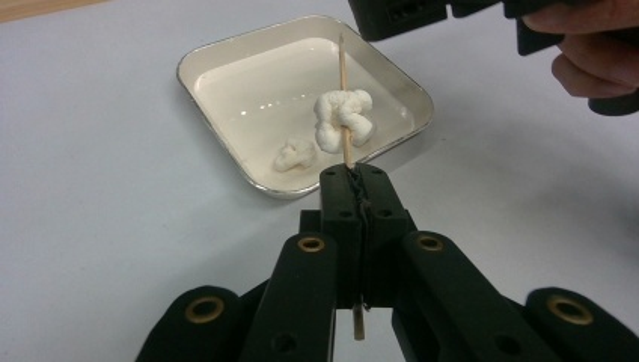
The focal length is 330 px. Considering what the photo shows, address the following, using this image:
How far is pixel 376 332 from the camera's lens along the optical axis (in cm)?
16.8

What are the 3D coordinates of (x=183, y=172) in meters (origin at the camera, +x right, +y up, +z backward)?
(-0.088, 0.006, -0.210)

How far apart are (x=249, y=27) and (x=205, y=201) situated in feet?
0.610

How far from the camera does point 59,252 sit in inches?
6.88

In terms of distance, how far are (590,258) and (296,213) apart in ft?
0.611

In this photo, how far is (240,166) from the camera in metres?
0.194

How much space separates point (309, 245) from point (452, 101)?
241mm

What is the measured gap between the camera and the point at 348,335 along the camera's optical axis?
6.52 inches

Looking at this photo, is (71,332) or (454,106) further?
(454,106)

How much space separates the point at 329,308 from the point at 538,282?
0.622 feet

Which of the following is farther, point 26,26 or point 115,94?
point 26,26

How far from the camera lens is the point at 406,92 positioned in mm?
257

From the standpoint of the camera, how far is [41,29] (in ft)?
0.902

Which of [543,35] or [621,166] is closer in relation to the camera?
[543,35]

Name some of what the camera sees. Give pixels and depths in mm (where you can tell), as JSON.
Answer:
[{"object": "thin wooden skewer", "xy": [342, 71]}, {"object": "square white tray", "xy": [228, 122], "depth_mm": 234}]

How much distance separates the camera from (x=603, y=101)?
0.166 metres

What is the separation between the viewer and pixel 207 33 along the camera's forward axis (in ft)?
0.959

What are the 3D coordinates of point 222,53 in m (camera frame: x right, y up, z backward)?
(-0.078, 0.102, -0.260)
